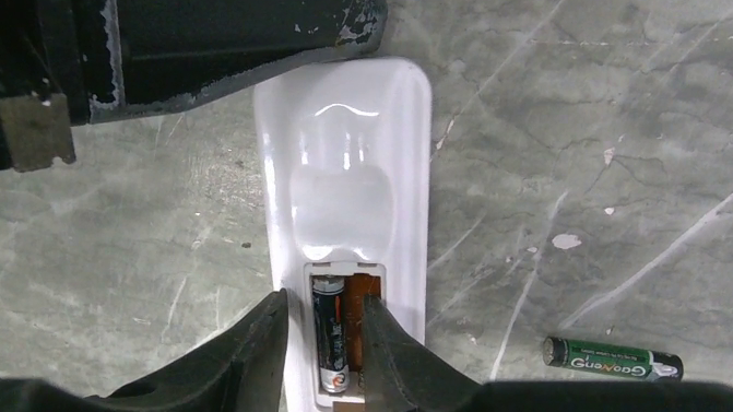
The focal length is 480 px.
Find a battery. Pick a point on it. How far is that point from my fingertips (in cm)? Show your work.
Where the fingertips would meet: pixel (322, 303), depth ≈ 14.9 cm
Battery: pixel (596, 357), depth ≈ 15.6 cm
Forward = object depth - fingertip depth = 15.6 - 14.9 = 0.7 cm
Right of the fingertips ≈ 9.1 cm
Down from the fingertips ≈ 1.9 cm
Straight-line distance = √(forward² + right² + down²) = √(0.7² + 9.1² + 1.9²) = 9.3 cm
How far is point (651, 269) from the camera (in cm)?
15.1
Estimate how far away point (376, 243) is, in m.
0.139
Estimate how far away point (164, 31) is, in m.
0.083
